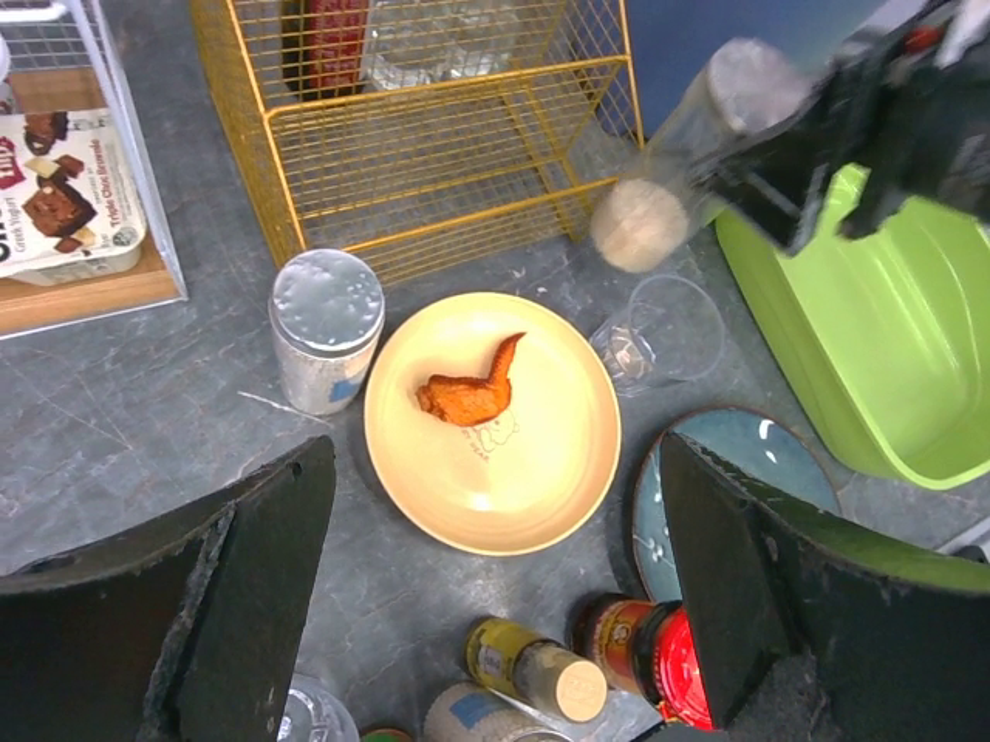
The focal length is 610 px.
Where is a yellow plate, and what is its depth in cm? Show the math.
Pixel: (492, 422)
Opposite edges: (491, 292), (491, 555)
Size in the image = 555 - 292 = 263 px
Actual size ≈ 20.0 cm
Distance from the camera = focal length * actual size / size in the image = 610 * 20.0 / 263 = 46.4 cm
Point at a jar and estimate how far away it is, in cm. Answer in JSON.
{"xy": [681, 172], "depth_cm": 34.1}
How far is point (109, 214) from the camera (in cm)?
37.7
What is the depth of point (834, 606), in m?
0.071
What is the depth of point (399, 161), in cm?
51.9
